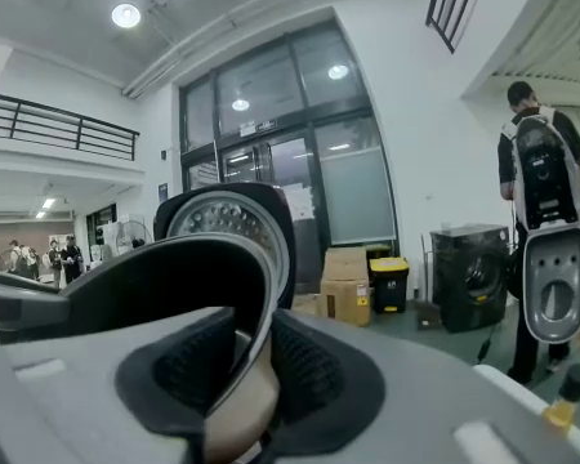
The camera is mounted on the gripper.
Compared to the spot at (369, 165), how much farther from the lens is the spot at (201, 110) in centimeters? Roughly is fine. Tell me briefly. Roughly 65 cm farther from the camera.
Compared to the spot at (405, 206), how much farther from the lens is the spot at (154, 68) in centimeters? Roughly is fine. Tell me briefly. Roughly 38 cm farther from the camera.
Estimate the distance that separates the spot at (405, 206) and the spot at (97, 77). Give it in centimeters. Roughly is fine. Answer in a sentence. I get 610 cm.
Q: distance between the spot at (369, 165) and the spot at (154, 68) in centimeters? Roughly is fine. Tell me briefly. Around 451 cm, point to point.
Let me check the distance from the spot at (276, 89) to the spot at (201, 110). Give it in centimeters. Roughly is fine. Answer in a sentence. It's about 161 cm.
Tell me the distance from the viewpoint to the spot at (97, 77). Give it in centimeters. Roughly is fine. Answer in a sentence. The spot at (97, 77) sits about 210 cm away.
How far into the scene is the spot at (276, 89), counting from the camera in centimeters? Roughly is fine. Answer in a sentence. It's about 271 cm away.
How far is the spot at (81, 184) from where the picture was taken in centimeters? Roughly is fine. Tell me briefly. Approximately 250 cm.
